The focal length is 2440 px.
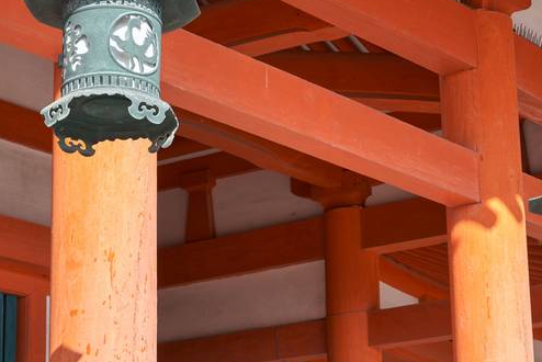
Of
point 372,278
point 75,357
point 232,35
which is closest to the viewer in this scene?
point 75,357

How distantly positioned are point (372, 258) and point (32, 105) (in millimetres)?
3058

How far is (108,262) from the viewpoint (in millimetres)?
6662

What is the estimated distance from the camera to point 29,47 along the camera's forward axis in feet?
23.0

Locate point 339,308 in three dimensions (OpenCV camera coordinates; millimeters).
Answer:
(365, 681, 12987)

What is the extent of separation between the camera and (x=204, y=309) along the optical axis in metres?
13.9

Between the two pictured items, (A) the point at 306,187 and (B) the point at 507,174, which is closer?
(B) the point at 507,174

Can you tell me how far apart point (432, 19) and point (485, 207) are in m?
0.80

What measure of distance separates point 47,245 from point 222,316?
12.0ft

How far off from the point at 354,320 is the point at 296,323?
0.57 meters

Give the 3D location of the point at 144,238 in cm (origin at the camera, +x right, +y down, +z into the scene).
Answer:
(-35, 16, 681)

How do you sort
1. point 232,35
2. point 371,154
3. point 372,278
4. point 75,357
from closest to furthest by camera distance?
point 75,357 < point 371,154 < point 232,35 < point 372,278

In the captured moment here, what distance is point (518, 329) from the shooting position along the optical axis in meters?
9.28

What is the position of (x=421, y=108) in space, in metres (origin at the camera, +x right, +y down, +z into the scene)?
(0.74, -0.36, 11.96)

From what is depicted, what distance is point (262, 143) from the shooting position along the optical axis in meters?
12.7

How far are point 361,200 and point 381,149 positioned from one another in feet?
14.5

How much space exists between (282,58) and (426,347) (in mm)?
3302

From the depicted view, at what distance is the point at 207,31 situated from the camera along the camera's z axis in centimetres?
1118

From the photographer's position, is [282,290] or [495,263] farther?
[282,290]

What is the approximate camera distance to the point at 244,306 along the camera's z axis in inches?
542

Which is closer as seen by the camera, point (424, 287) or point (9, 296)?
point (9, 296)

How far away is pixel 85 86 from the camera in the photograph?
16.8ft

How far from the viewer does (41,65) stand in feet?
35.6
